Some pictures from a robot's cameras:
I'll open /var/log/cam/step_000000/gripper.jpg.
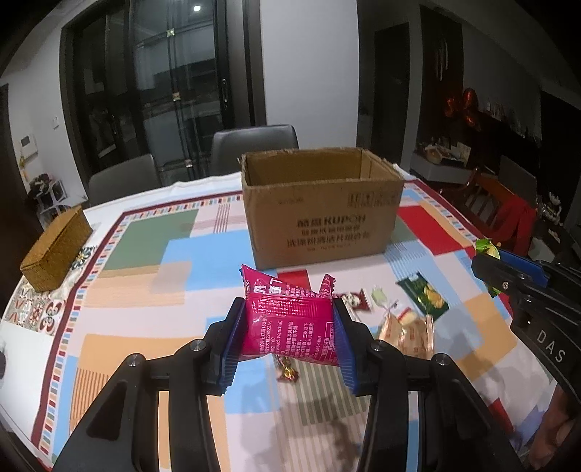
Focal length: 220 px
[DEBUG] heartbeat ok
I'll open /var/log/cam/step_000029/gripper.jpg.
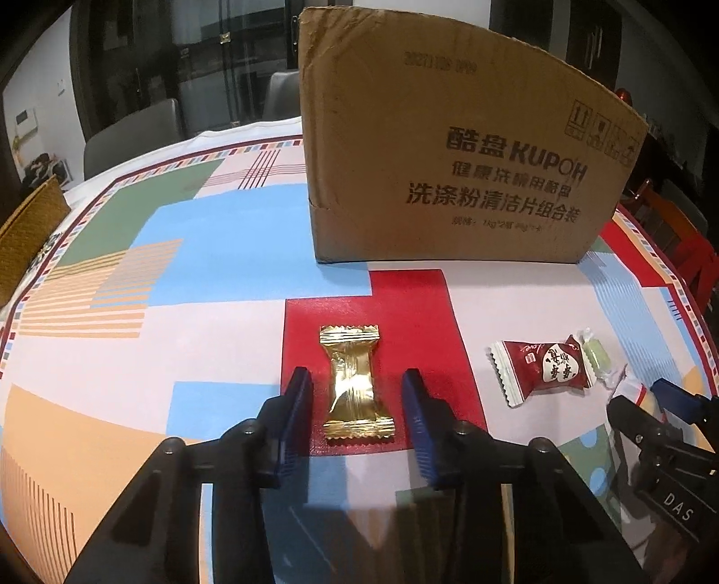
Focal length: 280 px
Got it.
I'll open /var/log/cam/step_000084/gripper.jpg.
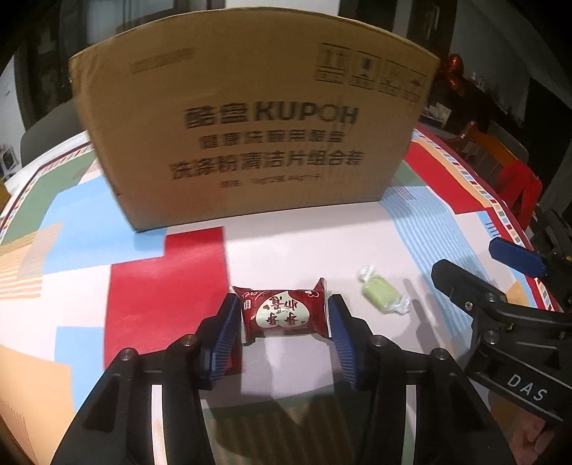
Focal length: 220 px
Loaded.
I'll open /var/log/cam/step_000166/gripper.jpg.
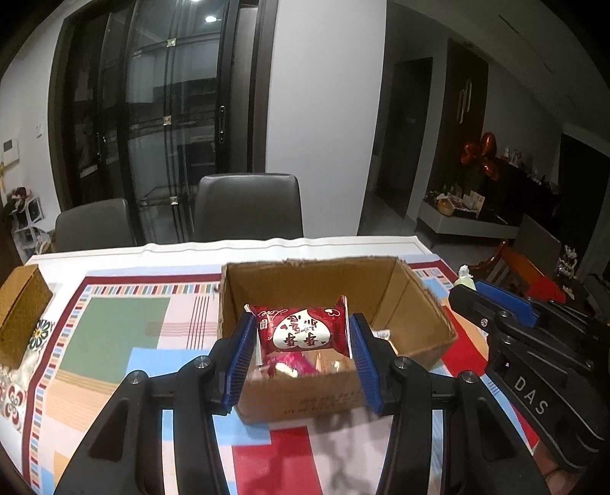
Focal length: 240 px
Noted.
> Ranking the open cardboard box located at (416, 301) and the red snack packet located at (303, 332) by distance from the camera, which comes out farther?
The open cardboard box
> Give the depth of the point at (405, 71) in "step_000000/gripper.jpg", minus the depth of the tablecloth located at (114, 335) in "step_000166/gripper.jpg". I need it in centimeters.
153.1 centimeters
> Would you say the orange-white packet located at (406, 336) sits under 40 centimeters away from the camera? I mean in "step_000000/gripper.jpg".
Yes
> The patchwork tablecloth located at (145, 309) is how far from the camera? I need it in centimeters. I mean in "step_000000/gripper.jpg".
30.1 centimeters
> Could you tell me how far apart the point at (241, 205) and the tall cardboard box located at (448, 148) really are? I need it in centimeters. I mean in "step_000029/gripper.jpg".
18.8 centimeters
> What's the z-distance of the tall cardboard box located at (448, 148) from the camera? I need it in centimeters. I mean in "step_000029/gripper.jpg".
11.4 centimeters
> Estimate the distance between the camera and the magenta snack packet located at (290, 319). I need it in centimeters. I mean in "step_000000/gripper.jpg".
9.7 centimeters
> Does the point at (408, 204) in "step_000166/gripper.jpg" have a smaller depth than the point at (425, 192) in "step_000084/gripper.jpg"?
No
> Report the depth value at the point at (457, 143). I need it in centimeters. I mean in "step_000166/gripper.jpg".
193.6 centimeters
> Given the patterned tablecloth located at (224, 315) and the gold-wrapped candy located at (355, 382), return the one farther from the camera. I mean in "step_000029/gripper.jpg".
The patterned tablecloth
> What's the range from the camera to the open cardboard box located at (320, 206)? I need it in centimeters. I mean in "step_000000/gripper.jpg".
29.2 centimeters
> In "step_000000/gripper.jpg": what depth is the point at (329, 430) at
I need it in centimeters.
17.6 centimeters
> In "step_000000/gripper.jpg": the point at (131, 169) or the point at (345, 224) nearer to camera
The point at (345, 224)
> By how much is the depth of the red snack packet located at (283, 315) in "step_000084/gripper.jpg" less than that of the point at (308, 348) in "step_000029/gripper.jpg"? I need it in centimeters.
3.1 centimeters
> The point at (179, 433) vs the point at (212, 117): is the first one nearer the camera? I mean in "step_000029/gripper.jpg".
Yes
